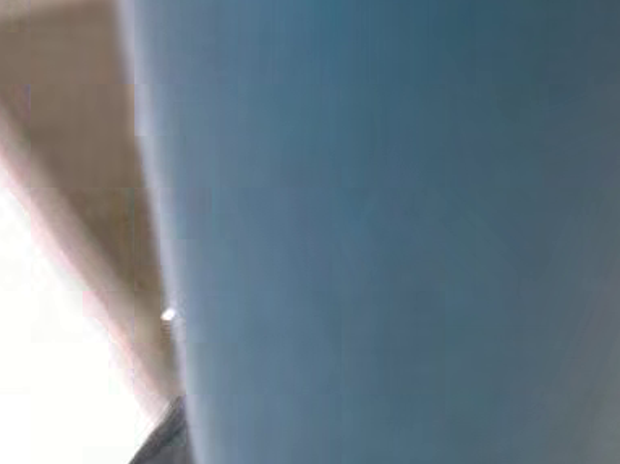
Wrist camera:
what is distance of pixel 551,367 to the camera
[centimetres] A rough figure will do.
Pixel 551,367 sits about 4 cm away.
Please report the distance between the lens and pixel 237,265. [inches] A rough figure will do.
Pixel 237,265 sits about 2 in away.
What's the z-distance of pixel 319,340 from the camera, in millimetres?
The depth is 45 mm.
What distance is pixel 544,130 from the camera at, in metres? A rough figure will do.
Maybe 0.04 m.
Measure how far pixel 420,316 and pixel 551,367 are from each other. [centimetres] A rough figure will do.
Around 1 cm.
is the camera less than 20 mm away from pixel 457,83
No.
